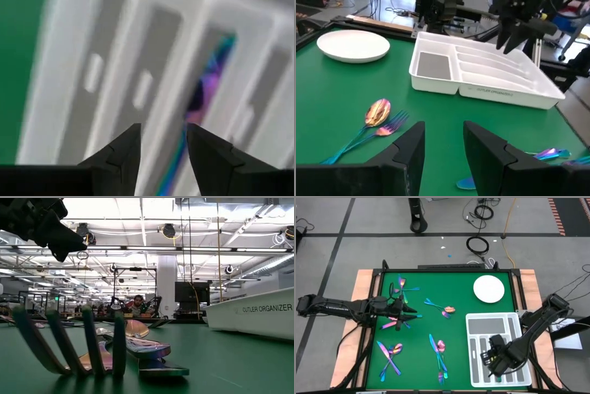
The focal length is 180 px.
With respect to the fingers, the pink-gold spoon @ (x=377, y=111) is located on the left.
Aligning the TCP with the fork @ (x=390, y=124) requires a shift to the left.
